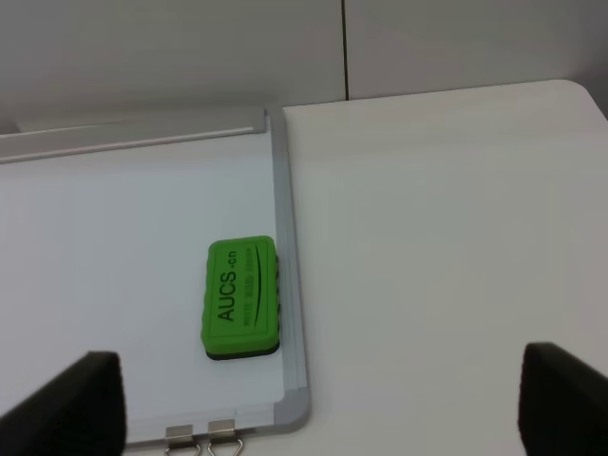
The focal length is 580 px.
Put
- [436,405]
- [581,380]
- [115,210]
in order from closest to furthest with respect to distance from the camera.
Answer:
[581,380] → [436,405] → [115,210]

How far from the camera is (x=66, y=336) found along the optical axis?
47.4 cm

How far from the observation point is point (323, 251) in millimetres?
520

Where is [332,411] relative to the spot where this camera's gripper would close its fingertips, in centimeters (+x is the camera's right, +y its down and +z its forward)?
(1.7, 10.0, 29.3)

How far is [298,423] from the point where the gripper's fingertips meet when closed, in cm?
29.9

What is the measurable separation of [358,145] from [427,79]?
142 millimetres

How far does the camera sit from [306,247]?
20.63 inches

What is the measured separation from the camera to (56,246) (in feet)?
1.790

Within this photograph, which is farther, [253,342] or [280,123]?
[280,123]

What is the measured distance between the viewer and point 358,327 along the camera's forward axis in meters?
0.461

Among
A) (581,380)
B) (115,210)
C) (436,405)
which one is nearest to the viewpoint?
(581,380)

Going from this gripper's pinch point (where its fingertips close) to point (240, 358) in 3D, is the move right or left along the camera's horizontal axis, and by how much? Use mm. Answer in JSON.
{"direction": "left", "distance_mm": 53}

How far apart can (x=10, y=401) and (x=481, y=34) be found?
23.05 inches

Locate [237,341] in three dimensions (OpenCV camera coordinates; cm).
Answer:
(-5.1, 8.3, 43.0)

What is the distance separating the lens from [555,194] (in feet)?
1.799

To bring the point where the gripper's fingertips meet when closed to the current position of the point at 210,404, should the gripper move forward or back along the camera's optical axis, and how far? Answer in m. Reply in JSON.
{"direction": "forward", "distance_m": 0.298}

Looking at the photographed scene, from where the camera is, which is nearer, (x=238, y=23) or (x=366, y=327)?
(x=366, y=327)

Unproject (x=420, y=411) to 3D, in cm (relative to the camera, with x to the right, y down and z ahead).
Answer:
(8.0, 12.8, 40.8)

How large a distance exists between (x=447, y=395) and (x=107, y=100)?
0.505 m

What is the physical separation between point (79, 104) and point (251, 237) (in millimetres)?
315

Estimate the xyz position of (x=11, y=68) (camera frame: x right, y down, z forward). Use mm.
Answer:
(-325, -177, 645)

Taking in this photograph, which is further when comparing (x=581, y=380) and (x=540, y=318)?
(x=540, y=318)

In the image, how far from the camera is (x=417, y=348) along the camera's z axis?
444mm

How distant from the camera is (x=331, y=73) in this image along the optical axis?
0.677m

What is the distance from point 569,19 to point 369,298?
41.5 cm

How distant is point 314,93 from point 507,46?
8.93 inches

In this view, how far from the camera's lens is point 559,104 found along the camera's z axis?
2.131 ft
